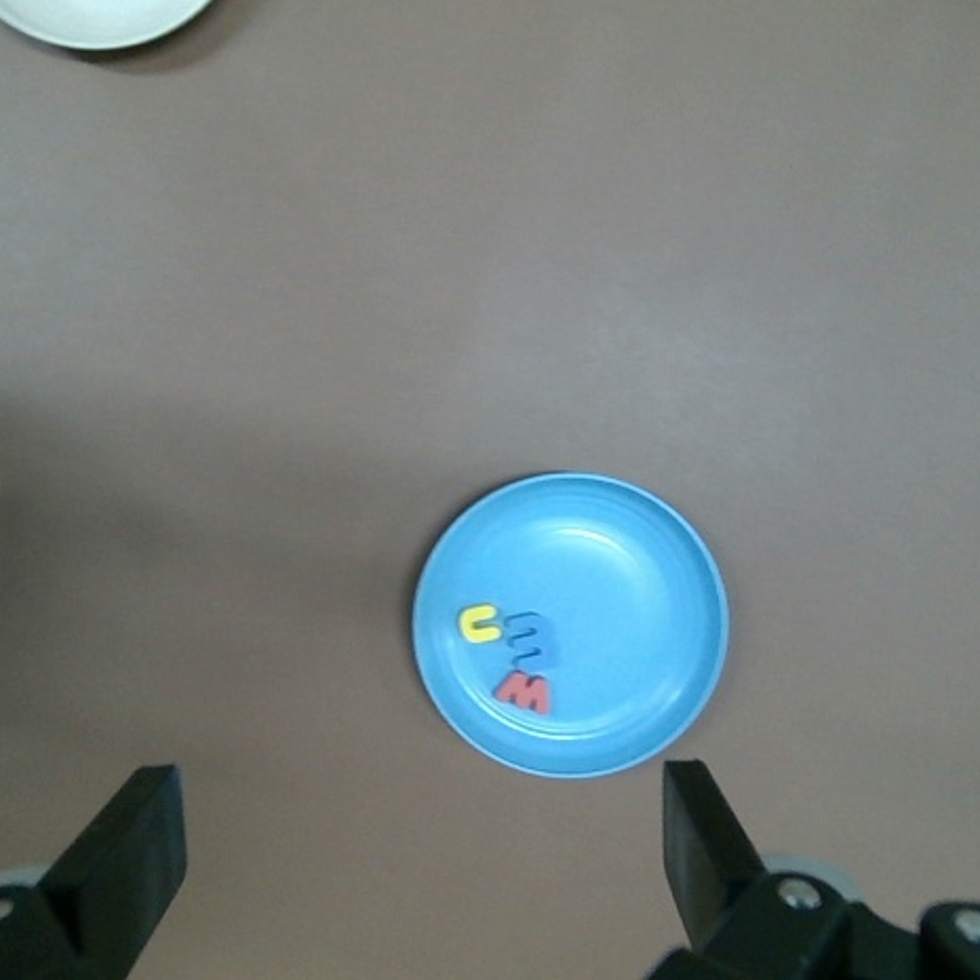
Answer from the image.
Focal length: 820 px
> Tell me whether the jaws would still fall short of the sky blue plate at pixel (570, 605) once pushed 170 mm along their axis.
Yes.
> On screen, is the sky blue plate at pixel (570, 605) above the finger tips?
Yes.
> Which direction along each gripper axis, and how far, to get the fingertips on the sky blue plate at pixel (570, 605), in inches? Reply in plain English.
Measured from the fingertips in the tool frame, the sky blue plate at pixel (570, 605) lies 2.9 in right, 2.6 in down and 14.3 in forward.
